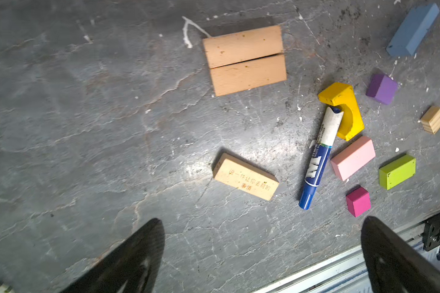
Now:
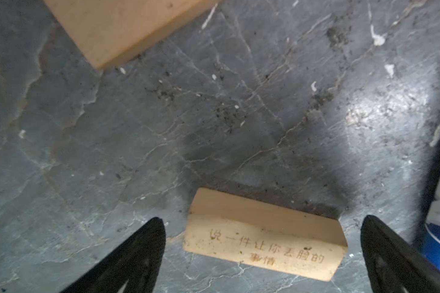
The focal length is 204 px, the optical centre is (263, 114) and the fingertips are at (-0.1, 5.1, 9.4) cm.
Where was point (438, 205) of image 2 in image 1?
[309, 169]
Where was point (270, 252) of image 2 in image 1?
[250, 183]
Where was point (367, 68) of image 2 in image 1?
[294, 116]
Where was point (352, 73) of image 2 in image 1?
[290, 117]
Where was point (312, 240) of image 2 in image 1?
[267, 178]
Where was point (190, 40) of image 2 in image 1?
[242, 93]
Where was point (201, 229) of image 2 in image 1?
[226, 168]
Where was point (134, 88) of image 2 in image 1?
[214, 103]
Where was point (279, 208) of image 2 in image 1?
[254, 166]
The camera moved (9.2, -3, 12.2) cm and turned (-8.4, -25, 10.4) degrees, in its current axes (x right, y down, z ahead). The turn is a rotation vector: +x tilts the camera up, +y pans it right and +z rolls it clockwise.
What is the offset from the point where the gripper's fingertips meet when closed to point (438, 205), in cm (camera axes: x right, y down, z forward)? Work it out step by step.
Same point in image 1: (309, 169)
Lens distortion: small, but non-square pixels can throw off triangulation
Depth by eye: about 9.1 cm
Right of the camera: about 7.9 cm
Down from the camera: about 3.8 cm
From the fingertips = (right, down, depth) - fingertips = (7.9, 3.8, 9.1) - (-0.1, 5.1, 9.4) = (8.0, -1.3, -0.3) cm
Would the fingertips close on that exact spot? no
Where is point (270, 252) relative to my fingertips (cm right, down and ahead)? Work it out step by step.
Same point in image 1: (250, 183)
Lens distortion: small
Without the rotation = (250, 183) rotated by (8.4, 25, -10.4) degrees = (352, 148)
Parallax in y = 148 - 252 = -104 px
Pixels from centre = 148 - 114 = 34 px
Depth = (focal length * move down - pixels from centre * move ahead) / parallax = (204 * (-3) - 34 * 12.2) / (-104) = (-612 - 414.8) / (-104) = -1026.8 / (-104) = 9.9 cm
Right of the camera: about 0.3 cm
Down from the camera: about 6.3 cm
From the fingertips = (right, down, depth) - fingertips = (0.3, 6.3, 9.9) - (-0.1, 5.1, 9.4) = (0.4, 1.2, 0.5) cm
Would the fingertips close on that exact spot? maybe
